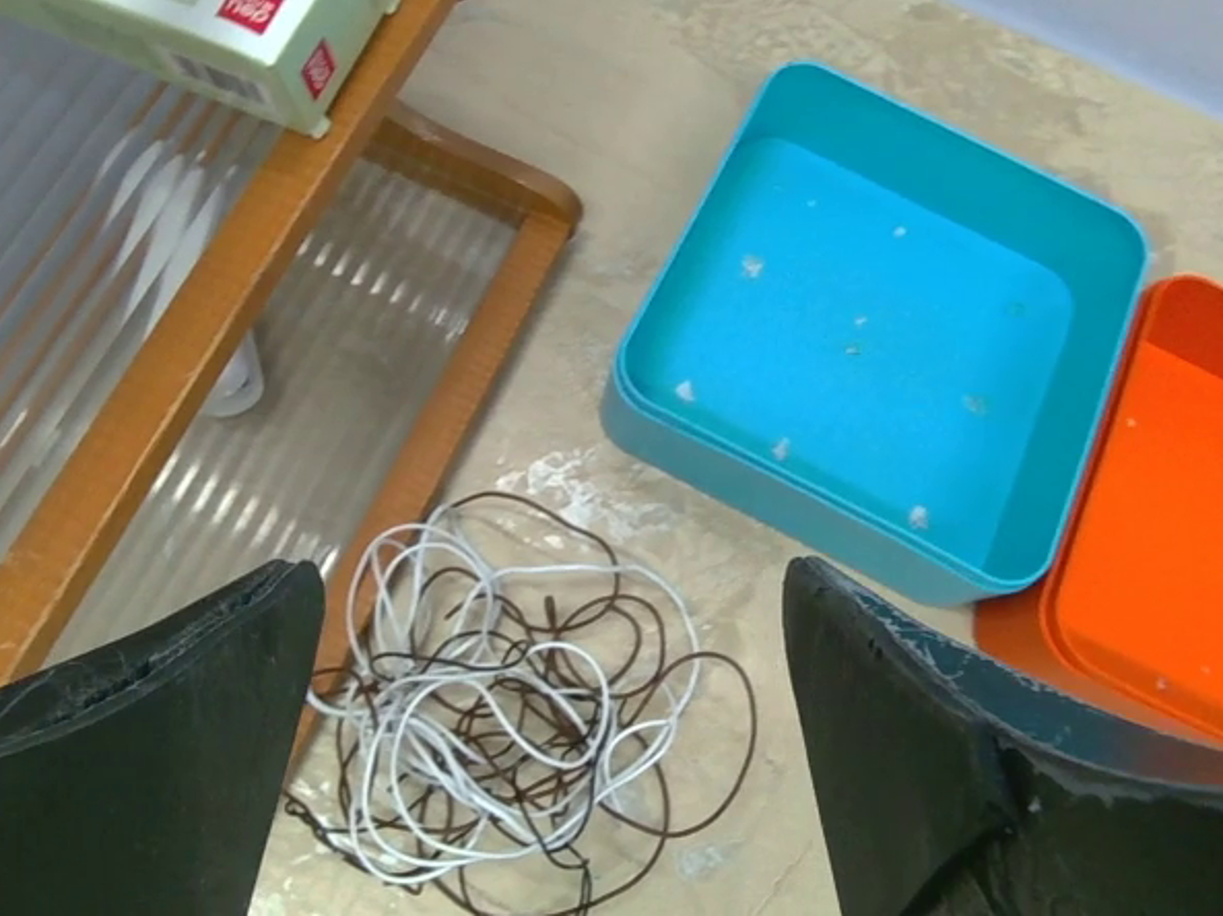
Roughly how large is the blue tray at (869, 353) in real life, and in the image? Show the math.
Real size ≈ 19.1 cm
Edges: (684, 238), (1092, 442)
Size in pixels = sqrt((1092 - 684)^2 + (442 - 238)^2) = 456 px
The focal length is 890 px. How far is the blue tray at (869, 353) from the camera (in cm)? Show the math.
Distance = focal length * real size / size in pixels = 890 * 19.1 / 456 = 37.3 cm
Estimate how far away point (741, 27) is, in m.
0.465
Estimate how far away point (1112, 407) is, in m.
0.358
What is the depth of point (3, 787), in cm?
6.8
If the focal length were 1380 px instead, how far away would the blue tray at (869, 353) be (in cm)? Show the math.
Distance = focal length * real size / size in pixels = 1380 * 19.1 / 456 = 57.8 cm
